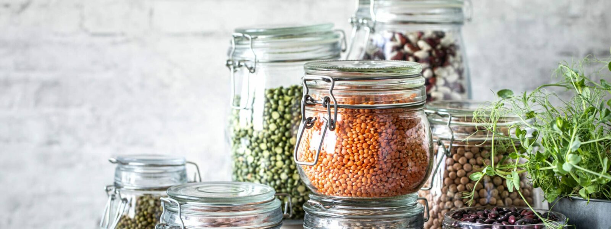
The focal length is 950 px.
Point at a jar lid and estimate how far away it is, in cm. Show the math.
Position in the image: (366, 84)
Edges: (302, 79), (423, 86)
Apparent size = √((423 − 302)² + (86 − 79)²) = 121 px
Actual size ≈ 9.5 cm
Distance = focal length × actual size / apparent size = 950 × 9.5 / 121 = 74.6 cm
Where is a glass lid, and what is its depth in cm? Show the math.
Position in the image: (222, 192)
Edges: (167, 192), (275, 194)
Apparent size = √((275 − 167)² + (194 − 192)²) = 108 px
Actual size ≈ 8.9 cm
Distance = focal length × actual size / apparent size = 950 × 8.9 / 108 = 78.3 cm
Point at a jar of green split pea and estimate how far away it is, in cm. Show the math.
Position in the image: (272, 102)
Edges: (283, 25), (285, 223)
Apparent size = √((285 − 283)² + (223 − 25)²) = 198 px
Actual size ≈ 18.3 cm
Distance = focal length × actual size / apparent size = 950 × 18.3 / 198 = 87.8 cm
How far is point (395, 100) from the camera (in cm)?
75.1
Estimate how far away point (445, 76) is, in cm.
92.8
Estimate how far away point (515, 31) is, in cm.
109.9
